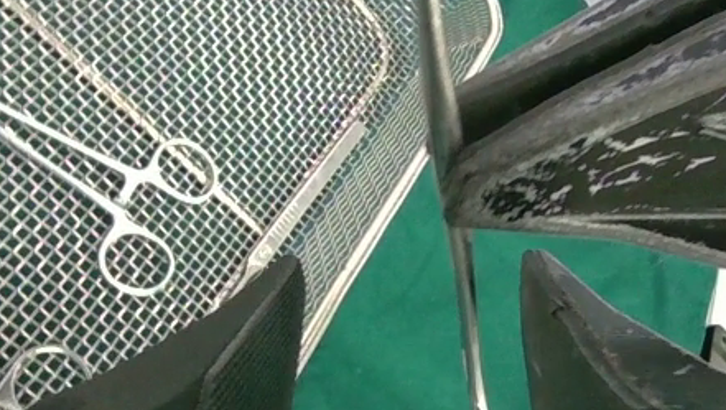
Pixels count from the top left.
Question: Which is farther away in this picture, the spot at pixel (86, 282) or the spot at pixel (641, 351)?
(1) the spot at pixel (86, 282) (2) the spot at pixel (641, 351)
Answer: 1

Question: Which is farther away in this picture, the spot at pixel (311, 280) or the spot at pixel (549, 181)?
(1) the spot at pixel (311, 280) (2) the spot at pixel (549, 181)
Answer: 1

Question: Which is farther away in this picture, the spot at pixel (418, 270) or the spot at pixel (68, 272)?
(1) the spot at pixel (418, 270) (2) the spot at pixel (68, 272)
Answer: 1

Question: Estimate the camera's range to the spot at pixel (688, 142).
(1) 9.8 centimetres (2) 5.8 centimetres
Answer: 1

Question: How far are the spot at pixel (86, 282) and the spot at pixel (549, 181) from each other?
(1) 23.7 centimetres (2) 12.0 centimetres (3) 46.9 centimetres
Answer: 1

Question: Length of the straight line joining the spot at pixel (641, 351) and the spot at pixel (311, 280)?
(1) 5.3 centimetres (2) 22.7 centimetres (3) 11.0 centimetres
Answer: 2

